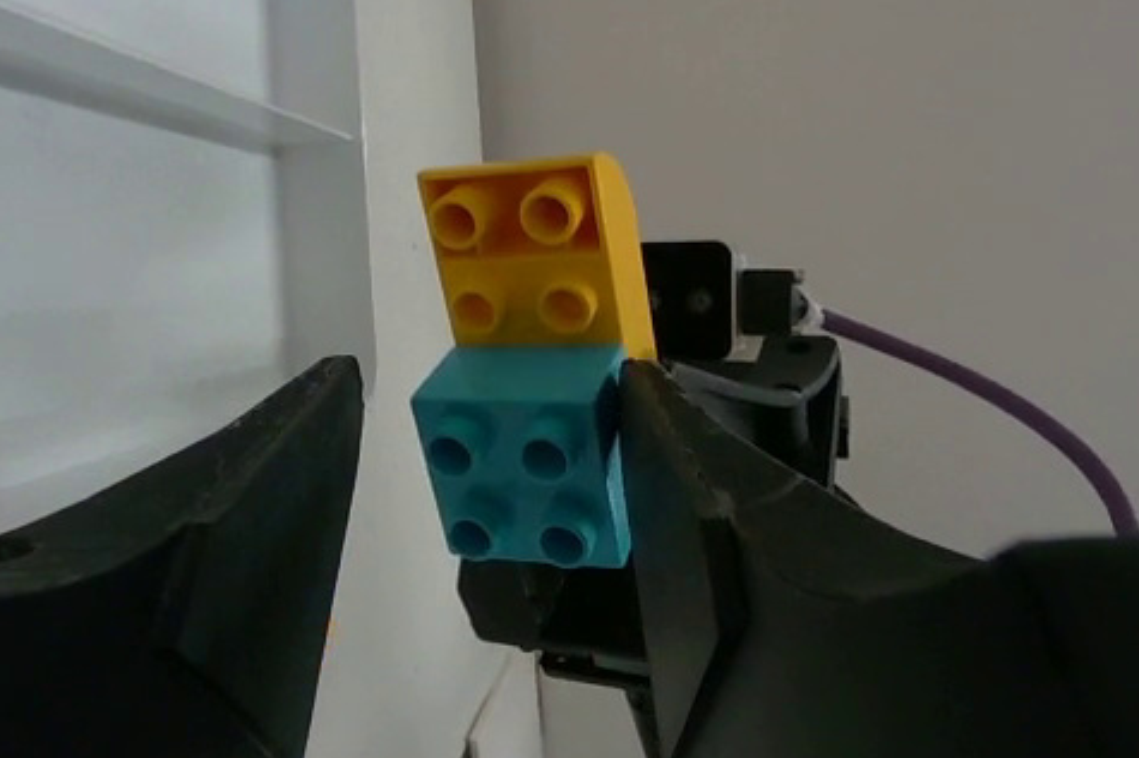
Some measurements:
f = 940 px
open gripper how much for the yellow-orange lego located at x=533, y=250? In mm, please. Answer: That'd be about 35 millimeters.
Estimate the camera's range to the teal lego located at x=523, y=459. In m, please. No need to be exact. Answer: The depth is 0.15 meters.
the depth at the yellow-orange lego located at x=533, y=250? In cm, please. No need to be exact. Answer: The depth is 16 centimeters.
